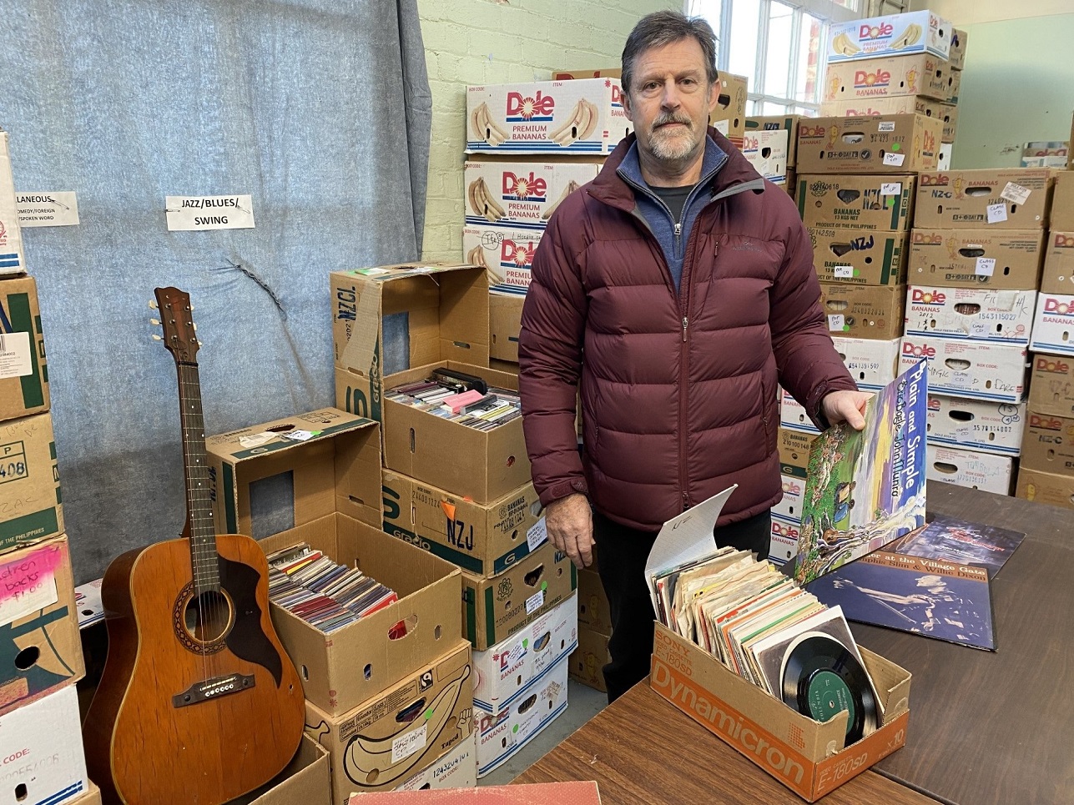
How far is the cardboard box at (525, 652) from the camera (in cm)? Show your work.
Opposite edges: (473, 690), (577, 609)
Actual size ~ 37.4 cm
Size in the image = sqrt((577 - 473)**2 + (690 - 609)**2) = 132 px
Focal length ~ 810 px
Distance = focal length * actual size / size in the image = 810 * 37.4 / 132 = 229.5 cm
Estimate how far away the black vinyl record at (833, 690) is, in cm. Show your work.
Opposite edges: (786, 655), (878, 718)
Actual size ~ 13.7 cm
Size in the image = sqrt((878 - 786)**2 + (718 - 655)**2) = 112 px
Distance = focal length * actual size / size in the image = 810 * 13.7 / 112 = 99.1 cm
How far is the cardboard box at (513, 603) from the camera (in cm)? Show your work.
Opposite edges: (463, 628), (575, 567)
Actual size ~ 34.7 cm
Size in the image = sqrt((575 - 463)**2 + (628 - 567)**2) = 128 px
Distance = focal length * actual size / size in the image = 810 * 34.7 / 128 = 219.6 cm
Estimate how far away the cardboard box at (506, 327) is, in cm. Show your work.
Opposite edges: (507, 292), (500, 360)
Actual size ~ 21.0 cm
Size in the image = sqrt((507 - 500)**2 + (360 - 292)**2) = 68 px
Distance = focal length * actual size / size in the image = 810 * 21.0 / 68 = 250.1 cm
